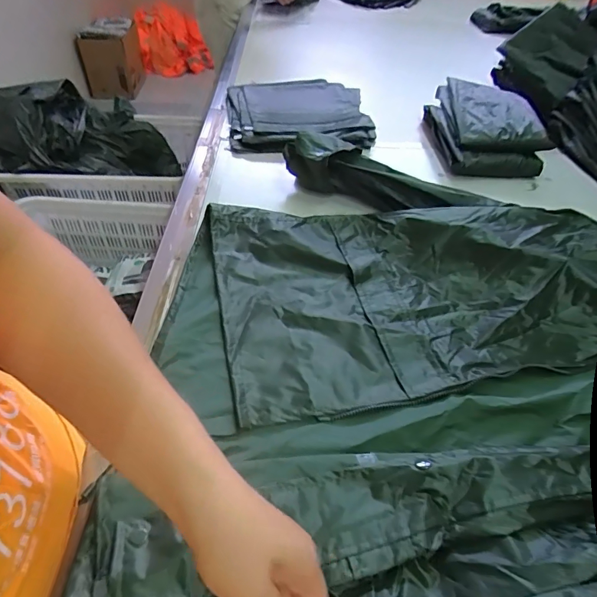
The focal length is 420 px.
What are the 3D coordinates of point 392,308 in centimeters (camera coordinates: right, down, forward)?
(12.6, 1.3, 56.4)

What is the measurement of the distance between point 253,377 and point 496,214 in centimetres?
44.3

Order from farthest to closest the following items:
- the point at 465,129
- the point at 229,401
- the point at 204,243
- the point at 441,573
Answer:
the point at 465,129, the point at 204,243, the point at 229,401, the point at 441,573

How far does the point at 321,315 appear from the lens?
1.806ft

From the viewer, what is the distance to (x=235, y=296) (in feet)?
1.824

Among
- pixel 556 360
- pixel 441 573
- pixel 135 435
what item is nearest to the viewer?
pixel 135 435

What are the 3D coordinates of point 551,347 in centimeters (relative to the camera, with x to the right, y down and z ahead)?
(32.2, 6.2, 53.2)

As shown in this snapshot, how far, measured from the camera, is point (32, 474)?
11.65 inches

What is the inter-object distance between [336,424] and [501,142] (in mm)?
705

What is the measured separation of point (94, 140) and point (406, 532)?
185.2 centimetres

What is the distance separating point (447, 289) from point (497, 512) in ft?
1.000

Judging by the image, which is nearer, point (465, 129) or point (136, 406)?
point (136, 406)

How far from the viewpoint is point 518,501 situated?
14.47 inches

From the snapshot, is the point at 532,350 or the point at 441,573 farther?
the point at 532,350

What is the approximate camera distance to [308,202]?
2.472 feet

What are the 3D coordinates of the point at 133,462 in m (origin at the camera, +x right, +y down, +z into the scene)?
(-0.096, 0.095, 0.243)

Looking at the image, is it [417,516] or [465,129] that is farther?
[465,129]

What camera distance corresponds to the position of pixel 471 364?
49.9 centimetres

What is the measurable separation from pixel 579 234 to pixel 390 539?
52.6cm

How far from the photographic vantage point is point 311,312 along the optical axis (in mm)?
554

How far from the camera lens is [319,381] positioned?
48.0 cm

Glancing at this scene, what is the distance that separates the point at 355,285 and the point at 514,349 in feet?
0.721

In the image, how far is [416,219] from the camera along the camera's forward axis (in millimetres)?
660
